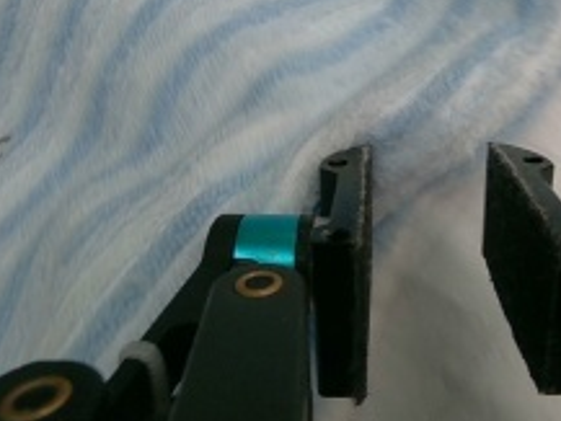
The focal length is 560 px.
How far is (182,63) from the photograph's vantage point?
147 mm

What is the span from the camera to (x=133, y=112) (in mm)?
137

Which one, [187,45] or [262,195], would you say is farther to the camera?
[187,45]

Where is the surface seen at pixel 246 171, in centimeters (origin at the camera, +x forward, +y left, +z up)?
(11.8, 0.6, 0.8)

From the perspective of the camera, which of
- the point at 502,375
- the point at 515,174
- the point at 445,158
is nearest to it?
the point at 515,174

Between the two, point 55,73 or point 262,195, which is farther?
point 55,73

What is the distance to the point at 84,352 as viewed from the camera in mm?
104

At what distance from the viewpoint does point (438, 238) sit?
12.0 cm

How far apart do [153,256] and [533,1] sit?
0.12m

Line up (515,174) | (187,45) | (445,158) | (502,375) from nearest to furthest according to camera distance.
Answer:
1. (515,174)
2. (502,375)
3. (445,158)
4. (187,45)

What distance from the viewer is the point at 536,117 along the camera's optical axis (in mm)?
128

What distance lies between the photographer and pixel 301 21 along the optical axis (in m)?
0.15

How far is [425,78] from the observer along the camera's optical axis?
0.14m

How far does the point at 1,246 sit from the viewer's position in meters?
0.12

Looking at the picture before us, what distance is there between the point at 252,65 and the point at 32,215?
6.0cm

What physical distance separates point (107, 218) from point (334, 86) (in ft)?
0.20

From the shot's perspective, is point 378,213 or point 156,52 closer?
point 378,213

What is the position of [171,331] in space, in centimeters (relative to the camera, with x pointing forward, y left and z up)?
(6.9, 1.2, -1.4)

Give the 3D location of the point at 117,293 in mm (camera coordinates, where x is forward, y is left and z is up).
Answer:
(107, 28, -14)

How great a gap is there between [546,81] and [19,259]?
0.12 meters

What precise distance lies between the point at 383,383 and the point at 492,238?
0.115 feet

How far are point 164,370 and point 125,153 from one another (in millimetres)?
75

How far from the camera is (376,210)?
0.412 feet
